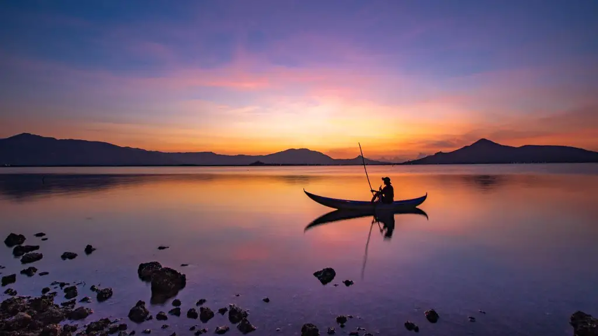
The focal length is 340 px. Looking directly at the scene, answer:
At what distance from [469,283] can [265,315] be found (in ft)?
22.2

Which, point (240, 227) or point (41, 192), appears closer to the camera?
point (240, 227)

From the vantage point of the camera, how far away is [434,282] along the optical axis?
11.2 meters

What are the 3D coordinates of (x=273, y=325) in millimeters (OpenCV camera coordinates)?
(-613, 3726, 8055)

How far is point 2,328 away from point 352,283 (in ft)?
29.1

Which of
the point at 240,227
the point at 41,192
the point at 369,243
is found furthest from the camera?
the point at 41,192

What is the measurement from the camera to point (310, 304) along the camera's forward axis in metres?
9.30

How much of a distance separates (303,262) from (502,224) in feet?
50.5

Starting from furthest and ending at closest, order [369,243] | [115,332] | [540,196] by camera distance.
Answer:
[540,196] → [369,243] → [115,332]

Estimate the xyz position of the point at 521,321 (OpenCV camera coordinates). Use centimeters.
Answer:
(544, 376, 834)

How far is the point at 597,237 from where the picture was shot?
18.1 m

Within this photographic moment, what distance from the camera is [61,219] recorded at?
2380 centimetres

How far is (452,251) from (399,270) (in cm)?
415

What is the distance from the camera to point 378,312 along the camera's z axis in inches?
347

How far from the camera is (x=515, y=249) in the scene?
1571cm

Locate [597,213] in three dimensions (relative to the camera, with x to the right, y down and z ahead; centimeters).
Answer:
(2223, 342, 2547)

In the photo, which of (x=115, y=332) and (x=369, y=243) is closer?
(x=115, y=332)

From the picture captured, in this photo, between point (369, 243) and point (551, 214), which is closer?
point (369, 243)

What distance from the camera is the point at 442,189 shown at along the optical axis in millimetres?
49469

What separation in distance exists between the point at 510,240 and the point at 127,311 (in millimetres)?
17878

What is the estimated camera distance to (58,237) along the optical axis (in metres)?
18.3

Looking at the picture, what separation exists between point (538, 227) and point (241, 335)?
20836 mm

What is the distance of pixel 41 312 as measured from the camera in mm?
8305
